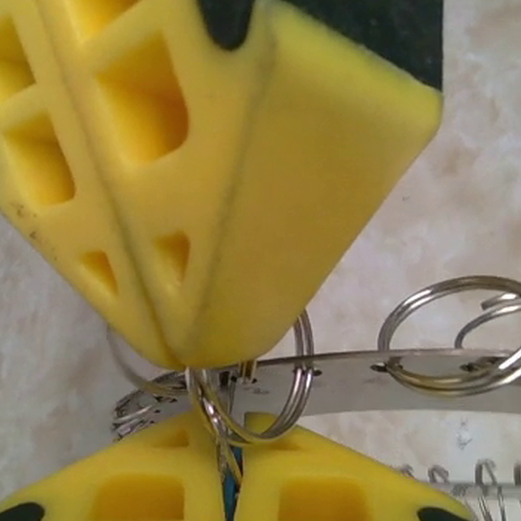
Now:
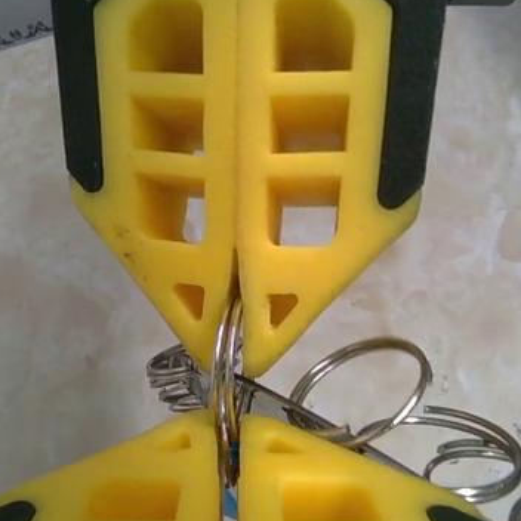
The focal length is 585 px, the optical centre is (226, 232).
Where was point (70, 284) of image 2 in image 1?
hidden
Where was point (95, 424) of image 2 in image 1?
hidden
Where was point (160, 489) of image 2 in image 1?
on the gripper
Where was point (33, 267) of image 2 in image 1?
hidden
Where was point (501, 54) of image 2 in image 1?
out of view
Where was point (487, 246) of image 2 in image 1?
out of view
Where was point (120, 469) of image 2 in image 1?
on the gripper
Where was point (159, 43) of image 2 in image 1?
moved
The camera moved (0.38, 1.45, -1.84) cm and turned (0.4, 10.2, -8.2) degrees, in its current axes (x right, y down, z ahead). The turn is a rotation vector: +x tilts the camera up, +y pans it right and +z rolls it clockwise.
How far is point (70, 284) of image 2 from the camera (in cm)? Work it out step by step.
Same point in image 1: hidden, so can't triangulate
Depth by eye ≈ 43.6 cm
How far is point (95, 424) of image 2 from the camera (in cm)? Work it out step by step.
Same point in image 1: hidden, so can't triangulate
Depth by eye ≈ 37.0 cm
